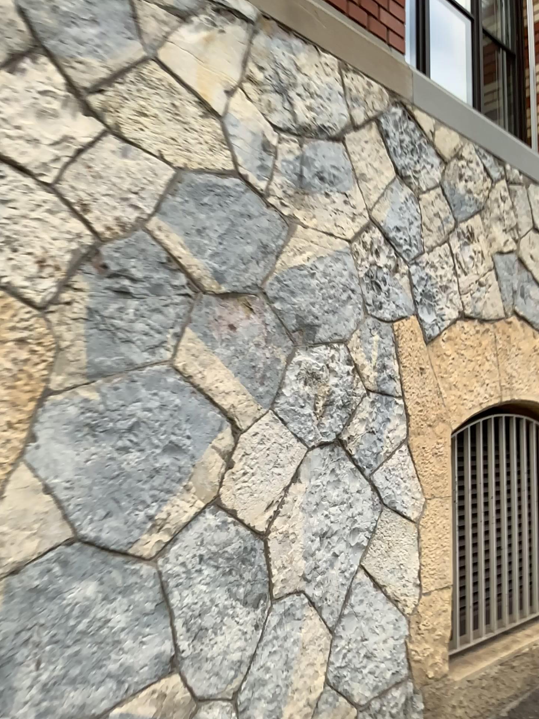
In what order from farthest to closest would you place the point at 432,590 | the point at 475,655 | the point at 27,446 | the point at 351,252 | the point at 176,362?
the point at 475,655 → the point at 432,590 → the point at 351,252 → the point at 176,362 → the point at 27,446

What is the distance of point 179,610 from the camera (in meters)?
1.59

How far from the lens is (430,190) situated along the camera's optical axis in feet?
8.34

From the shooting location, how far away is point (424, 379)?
2.44 metres

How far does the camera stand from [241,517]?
1.75 m

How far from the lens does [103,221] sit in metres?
1.49

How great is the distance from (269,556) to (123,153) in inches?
47.6

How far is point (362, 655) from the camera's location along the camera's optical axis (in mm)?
2075

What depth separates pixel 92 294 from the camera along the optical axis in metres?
1.47

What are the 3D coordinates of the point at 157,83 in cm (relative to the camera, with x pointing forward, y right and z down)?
(163, -31, -75)

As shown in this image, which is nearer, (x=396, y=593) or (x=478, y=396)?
(x=396, y=593)

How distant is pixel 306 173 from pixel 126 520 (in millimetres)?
1250

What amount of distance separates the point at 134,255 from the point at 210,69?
2.09 ft

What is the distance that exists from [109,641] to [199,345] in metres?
0.77

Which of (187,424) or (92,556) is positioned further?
(187,424)

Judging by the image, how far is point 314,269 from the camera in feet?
6.62

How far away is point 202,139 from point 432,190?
48.1 inches

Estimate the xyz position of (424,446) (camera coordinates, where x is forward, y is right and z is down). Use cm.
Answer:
(241, 62, 35)

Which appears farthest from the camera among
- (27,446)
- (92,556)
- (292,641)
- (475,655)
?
(475,655)

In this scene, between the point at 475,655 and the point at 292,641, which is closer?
the point at 292,641

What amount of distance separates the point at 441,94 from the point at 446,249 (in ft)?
2.37

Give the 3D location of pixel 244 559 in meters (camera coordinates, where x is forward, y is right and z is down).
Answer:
(1.74, -0.07, 0.57)

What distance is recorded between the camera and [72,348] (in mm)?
1423
